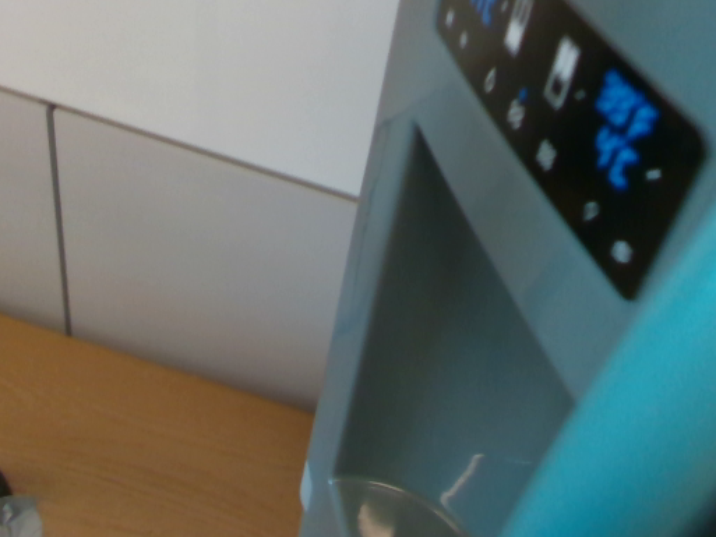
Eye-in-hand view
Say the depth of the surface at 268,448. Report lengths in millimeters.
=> About 588 mm
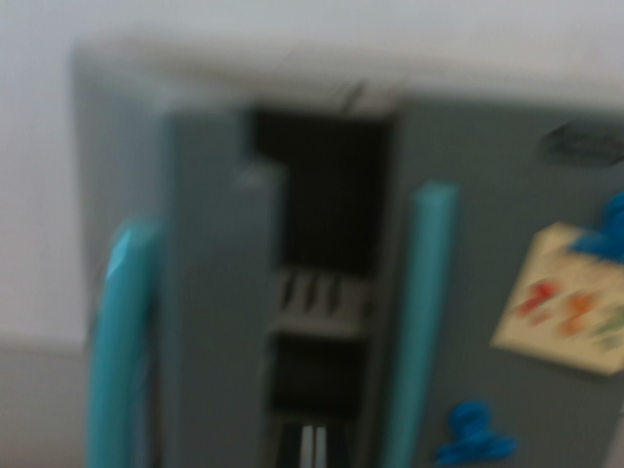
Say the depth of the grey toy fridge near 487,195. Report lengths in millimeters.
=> About 239 mm
